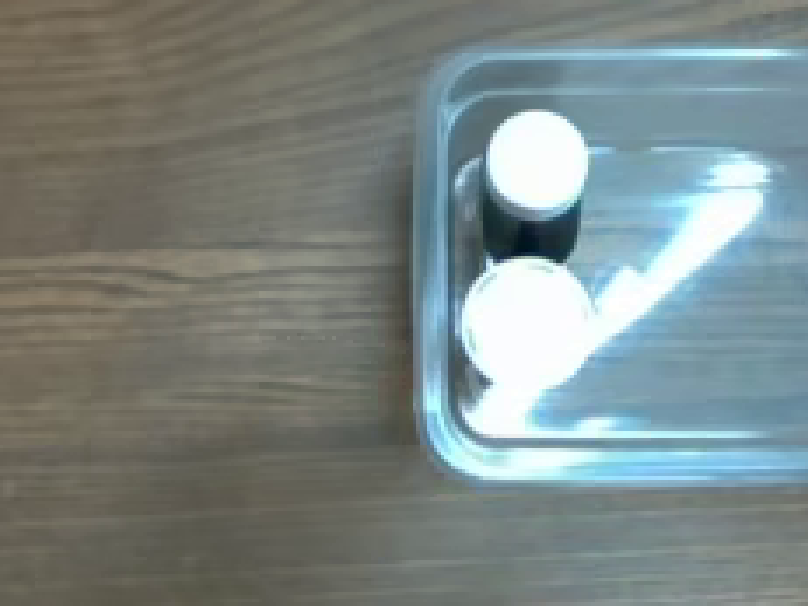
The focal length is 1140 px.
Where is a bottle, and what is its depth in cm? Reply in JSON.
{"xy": [533, 159], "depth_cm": 32.7}
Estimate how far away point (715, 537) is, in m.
0.42
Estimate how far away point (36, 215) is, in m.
0.43
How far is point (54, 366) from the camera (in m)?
0.42
